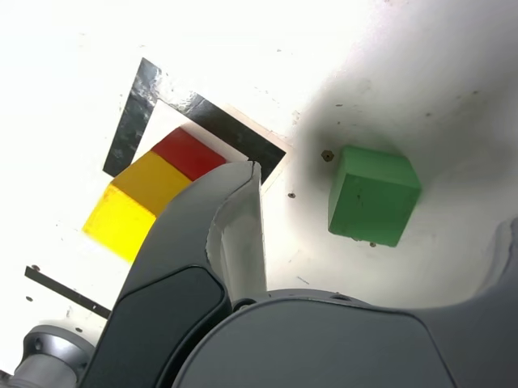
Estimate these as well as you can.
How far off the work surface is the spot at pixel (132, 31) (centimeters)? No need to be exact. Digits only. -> 0
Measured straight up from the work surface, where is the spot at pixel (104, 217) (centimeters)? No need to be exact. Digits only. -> 8
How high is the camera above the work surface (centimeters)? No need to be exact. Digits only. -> 19
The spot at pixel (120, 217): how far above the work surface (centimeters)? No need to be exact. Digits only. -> 8
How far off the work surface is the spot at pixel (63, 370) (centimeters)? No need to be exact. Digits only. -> 3
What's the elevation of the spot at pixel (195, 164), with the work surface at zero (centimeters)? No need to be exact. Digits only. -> 3
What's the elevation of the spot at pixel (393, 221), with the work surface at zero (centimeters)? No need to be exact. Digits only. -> 4
